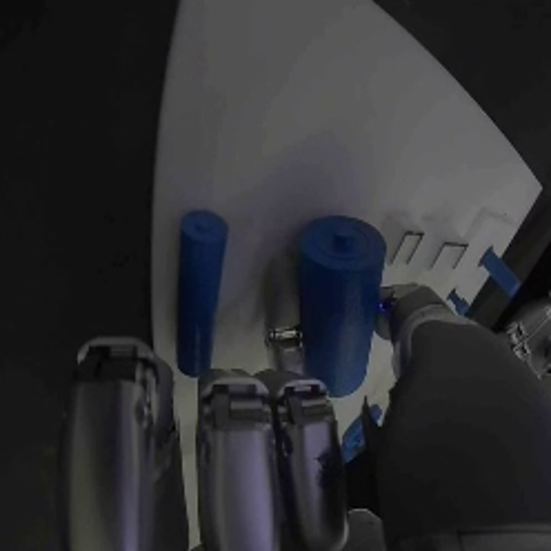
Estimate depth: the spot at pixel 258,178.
9.6 cm
